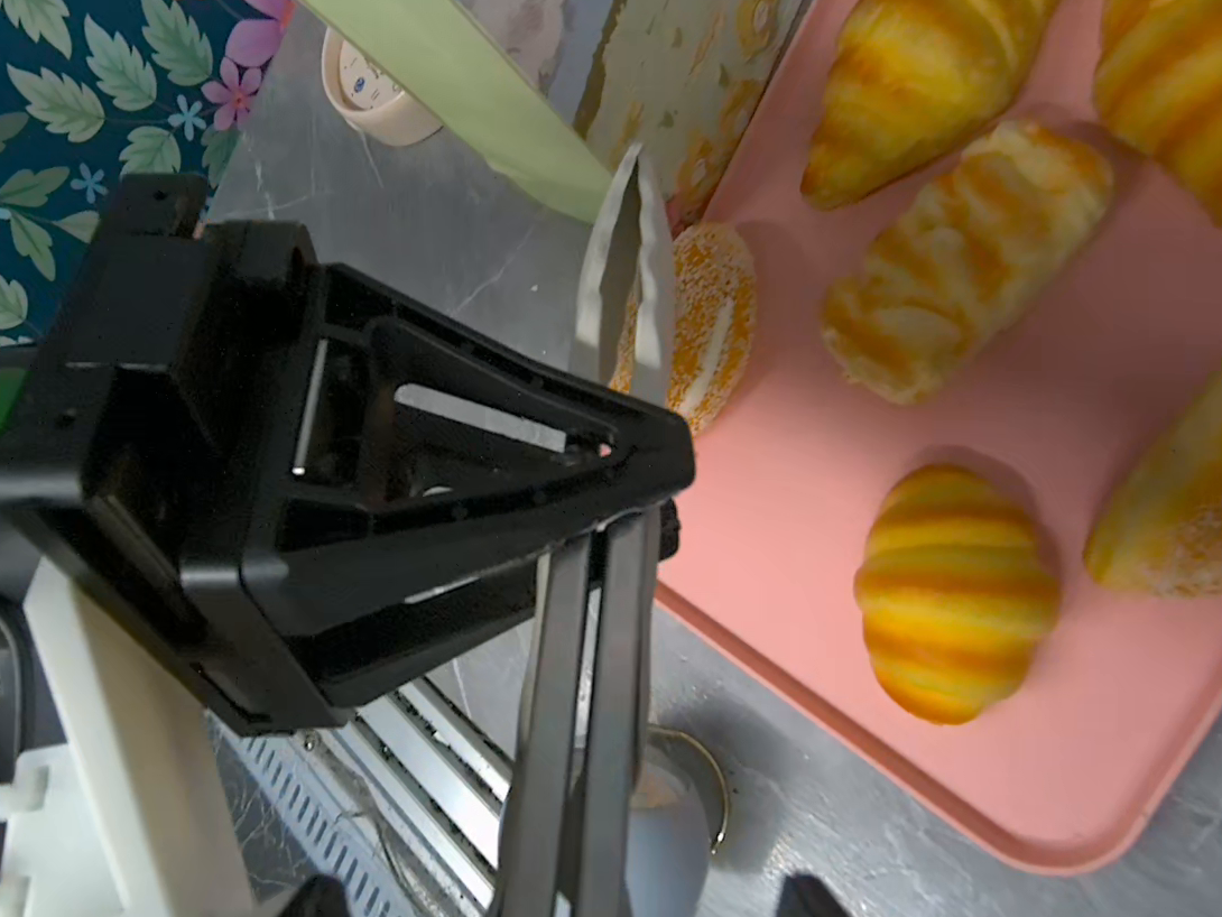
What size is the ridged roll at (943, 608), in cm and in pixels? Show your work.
True size ~ 8.4 cm
Opposite edges: (893, 700), (1007, 495)
Size in the image = sqrt((1007 - 893)**2 + (700 - 495)**2) = 235 px
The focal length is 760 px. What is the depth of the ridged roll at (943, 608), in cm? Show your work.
Depth = focal length * true size / size in the image = 760 * 8.4 / 235 = 27.2 cm
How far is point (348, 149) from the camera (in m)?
0.57
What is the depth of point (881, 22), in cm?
31.9
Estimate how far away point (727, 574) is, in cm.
36.3
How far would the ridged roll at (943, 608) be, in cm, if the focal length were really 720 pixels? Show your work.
Depth = focal length * true size / size in the image = 720 * 8.4 / 235 = 25.7 cm
